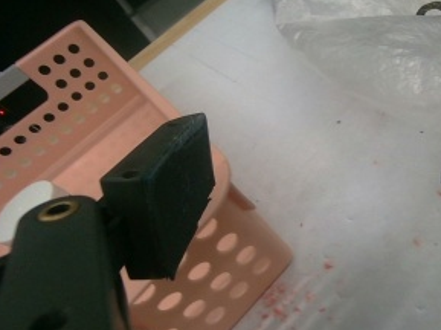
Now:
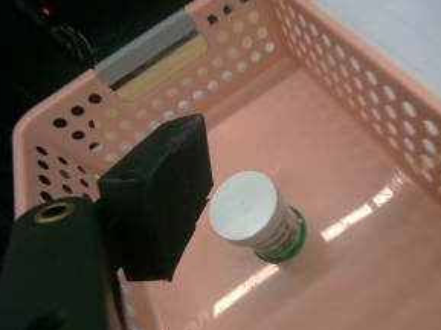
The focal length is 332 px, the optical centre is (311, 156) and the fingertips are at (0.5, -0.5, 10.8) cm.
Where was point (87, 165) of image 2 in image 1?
out of view
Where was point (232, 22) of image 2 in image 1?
[67, 69]
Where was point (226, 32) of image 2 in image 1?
[63, 79]
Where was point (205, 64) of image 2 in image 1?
[50, 109]
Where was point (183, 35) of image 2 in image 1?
[19, 86]
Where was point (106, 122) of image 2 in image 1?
out of view
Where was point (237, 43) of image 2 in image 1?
[79, 87]
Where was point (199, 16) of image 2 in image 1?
[29, 67]
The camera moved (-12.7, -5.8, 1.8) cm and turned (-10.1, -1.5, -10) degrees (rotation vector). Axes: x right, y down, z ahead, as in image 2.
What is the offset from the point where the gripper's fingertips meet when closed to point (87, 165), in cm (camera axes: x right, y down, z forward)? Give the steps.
Same point in image 1: out of view, so can't triangulate
Estimated depth ≈ 26.2 cm
Right of the camera = (x - centre x) * depth / focal length = (87 - 311) * 26.2 / 332 = -17.7 cm
Down from the camera = (y - centre y) * depth / focal length = (165 - 156) * 26.2 / 332 = 0.7 cm
From the fingertips = (right, down, depth) - fingertips = (-17.7, 0.7, 26.2) - (0.5, -0.5, 10.8) = (-18.2, 1.2, 15.4) cm
Would closing now pinch that exact spot? no
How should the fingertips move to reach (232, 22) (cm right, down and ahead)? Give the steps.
Same point in image 1: (67, 69)
Lens distortion: small
With the camera's turn undone = (67, 69) rotated by (10.1, 1.5, 10) degrees = (87, -39)
Shift in x = 87 - 232 = -145 px
Pixels from centre = 87 - 311 = -224 px
Depth = (focal length * move right - pixels from centre * move ahead) / shift = (332 * (-12.7) - (-224) * 1.8) / (-145) = (-4216.4 - (-403.2)) / (-145) = -3813.2 / (-145) = 26.3 cm
Right of the camera = (x - centre x) * depth / focal length = (232 - 311) * 26.3 / 332 = -6.3 cm
Down from the camera = (y - centre y) * depth / focal length = (22 - 156) * 26.3 / 332 = -10.6 cm
From the fingertips = (right, down, depth) - fingertips = (-6.3, -10.6, 26.3) - (0.5, -0.5, 10.8) = (-6.8, -10.1, 15.5) cm
Would closing now pinch that exact spot? no
